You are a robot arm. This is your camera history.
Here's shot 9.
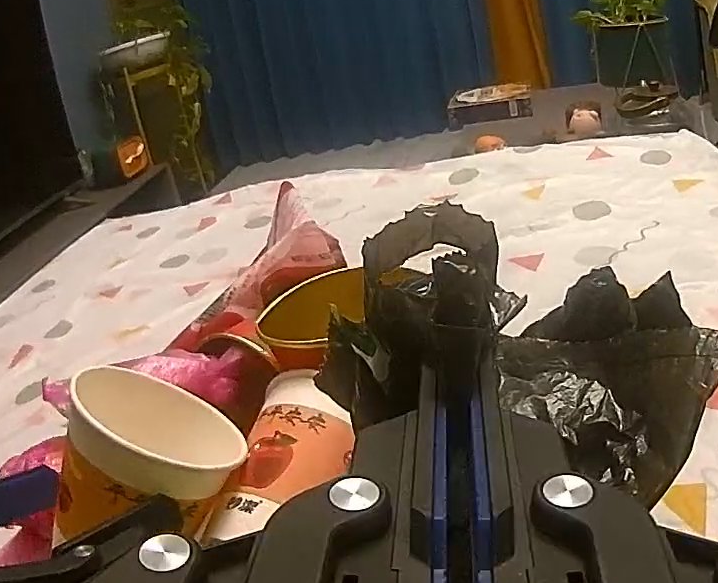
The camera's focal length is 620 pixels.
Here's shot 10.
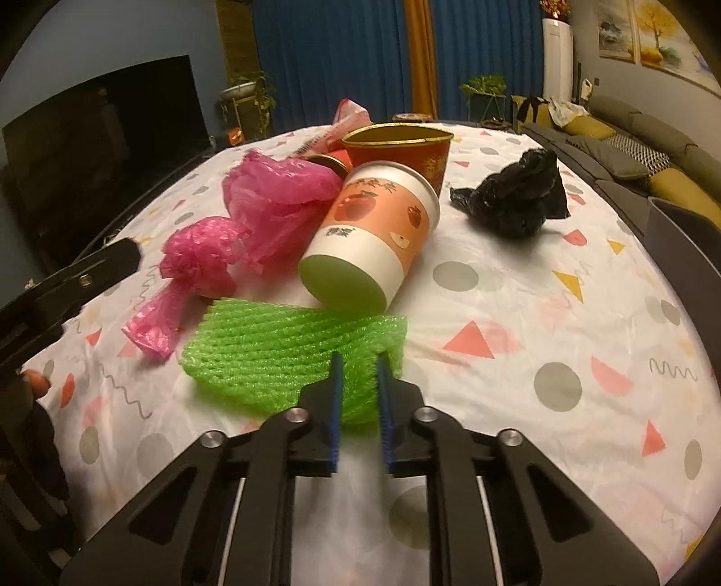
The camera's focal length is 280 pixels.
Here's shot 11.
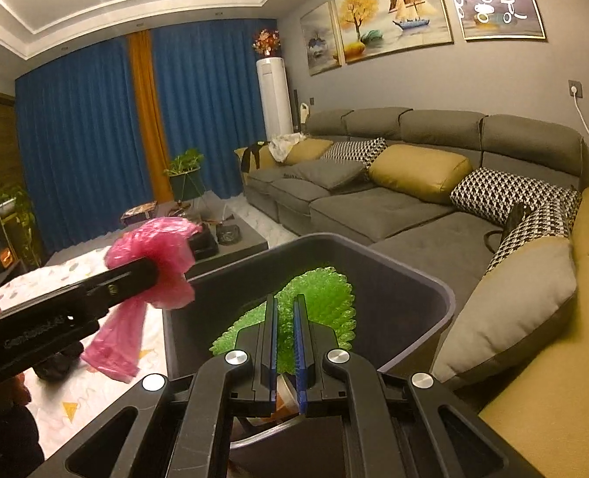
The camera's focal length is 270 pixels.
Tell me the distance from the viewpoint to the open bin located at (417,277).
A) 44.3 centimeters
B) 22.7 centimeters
B) 22.7 centimeters
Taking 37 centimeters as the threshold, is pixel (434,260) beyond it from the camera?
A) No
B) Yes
B) Yes
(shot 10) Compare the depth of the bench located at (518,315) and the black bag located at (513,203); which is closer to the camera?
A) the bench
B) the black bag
A) the bench
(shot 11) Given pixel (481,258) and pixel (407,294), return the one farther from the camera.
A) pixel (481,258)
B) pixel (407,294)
A) pixel (481,258)
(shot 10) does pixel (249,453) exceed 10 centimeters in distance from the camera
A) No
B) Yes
A) No
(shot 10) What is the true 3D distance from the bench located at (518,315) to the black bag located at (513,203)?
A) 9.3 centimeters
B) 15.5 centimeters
A) 9.3 centimeters
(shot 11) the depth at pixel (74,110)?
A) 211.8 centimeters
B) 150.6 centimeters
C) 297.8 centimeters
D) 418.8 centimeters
A) 211.8 centimeters
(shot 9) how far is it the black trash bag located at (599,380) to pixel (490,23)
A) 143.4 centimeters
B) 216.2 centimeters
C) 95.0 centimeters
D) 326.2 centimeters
D) 326.2 centimeters
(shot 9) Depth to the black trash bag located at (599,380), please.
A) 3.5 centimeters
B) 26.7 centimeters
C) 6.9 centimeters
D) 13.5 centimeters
D) 13.5 centimeters
